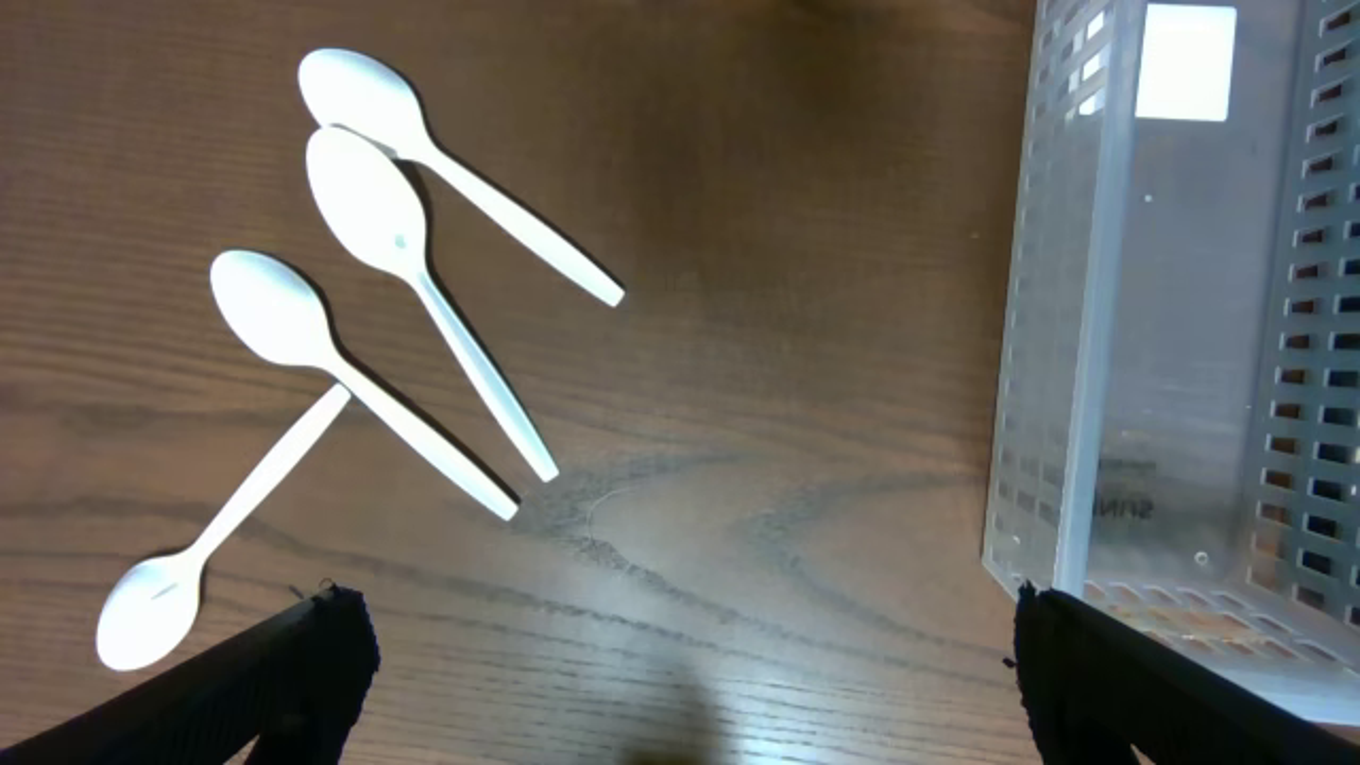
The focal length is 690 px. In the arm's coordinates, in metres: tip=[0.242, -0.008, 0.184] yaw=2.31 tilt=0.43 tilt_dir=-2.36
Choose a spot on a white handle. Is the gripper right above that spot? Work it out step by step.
White handle: pixel (494, 389)
Where the gripper would land: (692, 451)
Gap right in the image ≈ -0.084 m
Gap up in the image ≈ 0.025 m
Image right, in the arm's axes = (cos(yaw), sin(yaw)) = (cos(2.31), sin(2.31)) = (-0.674, 0.739)
Image up, in the arm's axes = (-sin(yaw), cos(yaw)) = (-0.739, -0.674)
Move = gap right × image right + gap up × image up = -0.084 × (-0.674, 0.739) + 0.025 × (-0.739, -0.674) = (0.038, -0.079) m
Target = tip + move = (0.242, -0.008) + (0.038, -0.079) = (0.280, -0.087) m
Distance to move = √(0.038² + (-0.079)²) = 0.088 m
Lined up (within 0.02 m)? 0.088 ≥ 0.02, so no
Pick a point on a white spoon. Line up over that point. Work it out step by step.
White spoon: pixel (362, 190)
Where the gripper would land: (692, 451)
Gap right in the image ≈ -0.137 m
Gap up in the image ≈ 0.107 m
Image right, in the arm's axes = (cos(yaw), sin(yaw)) = (cos(2.31), sin(2.31)) = (-0.674, 0.739)
Image up, in the arm's axes = (-sin(yaw), cos(yaw)) = (-0.739, -0.674)
Move = gap right × image right + gap up × image up = -0.137 × (-0.674, 0.739) + 0.107 × (-0.739, -0.674) = (0.013, -0.173) m
Target = tip + move = (0.242, -0.008) + (0.013, -0.173) = (0.255, -0.181) m
Distance to move = √(0.013² + (-0.173)²) = 0.173 m
Lined up already (within 0.02 m)? 0.173 ≥ 0.02, so no
